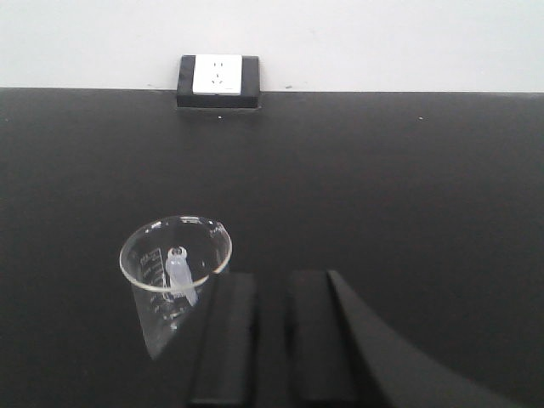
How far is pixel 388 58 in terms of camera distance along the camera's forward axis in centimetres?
78.4

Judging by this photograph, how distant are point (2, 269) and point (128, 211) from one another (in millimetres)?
135

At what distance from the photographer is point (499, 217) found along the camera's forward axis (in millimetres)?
481

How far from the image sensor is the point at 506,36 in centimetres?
75.8

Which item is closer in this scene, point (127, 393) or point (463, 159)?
point (127, 393)

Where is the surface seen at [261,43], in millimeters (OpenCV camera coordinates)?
(-19, -269, 773)

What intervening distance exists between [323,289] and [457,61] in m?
0.803

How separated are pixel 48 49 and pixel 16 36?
59mm

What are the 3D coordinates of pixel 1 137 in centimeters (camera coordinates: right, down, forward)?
(-41.6, -8.2, 65.1)

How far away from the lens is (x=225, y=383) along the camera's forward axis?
7.3 cm

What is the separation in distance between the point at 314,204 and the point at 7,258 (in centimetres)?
33.0

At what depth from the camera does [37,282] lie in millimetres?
395

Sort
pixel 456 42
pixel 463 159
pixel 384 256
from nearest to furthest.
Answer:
1. pixel 384 256
2. pixel 463 159
3. pixel 456 42

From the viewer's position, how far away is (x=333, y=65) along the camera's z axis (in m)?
0.792

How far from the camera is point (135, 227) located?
46.5 cm

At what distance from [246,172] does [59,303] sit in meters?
0.274

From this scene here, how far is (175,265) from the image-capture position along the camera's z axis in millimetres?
301

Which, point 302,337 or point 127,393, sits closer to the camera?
point 302,337

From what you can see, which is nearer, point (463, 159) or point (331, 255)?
point (331, 255)

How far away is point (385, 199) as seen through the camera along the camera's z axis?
20.08 inches

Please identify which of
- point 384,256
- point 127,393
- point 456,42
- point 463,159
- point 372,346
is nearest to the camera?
point 372,346

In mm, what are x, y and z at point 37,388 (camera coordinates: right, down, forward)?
(-171, 145, 308)

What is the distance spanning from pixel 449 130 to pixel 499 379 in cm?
44.1
